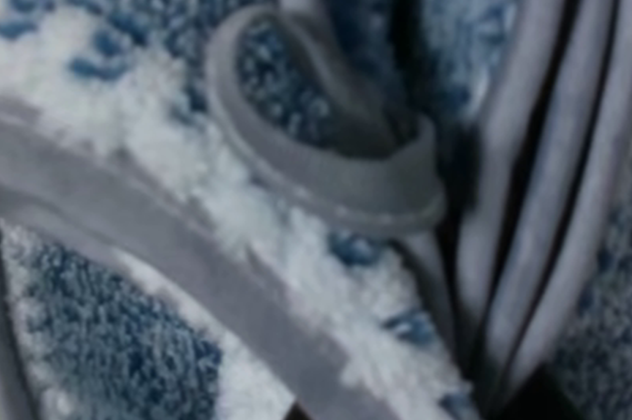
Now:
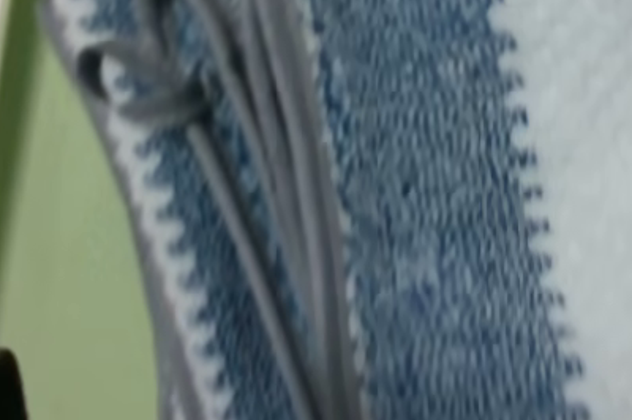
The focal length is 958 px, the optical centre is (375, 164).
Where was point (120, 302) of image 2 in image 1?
out of view
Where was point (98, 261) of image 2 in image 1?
out of view
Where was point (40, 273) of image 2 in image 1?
out of view
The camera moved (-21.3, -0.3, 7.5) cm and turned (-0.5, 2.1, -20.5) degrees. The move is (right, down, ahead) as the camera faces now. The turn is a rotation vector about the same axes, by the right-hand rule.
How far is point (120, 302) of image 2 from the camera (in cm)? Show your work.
Same point in image 1: out of view, so can't triangulate
Estimated depth: about 27.8 cm
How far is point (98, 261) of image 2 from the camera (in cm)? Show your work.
Same point in image 1: out of view, so can't triangulate
Estimated depth: about 27.8 cm
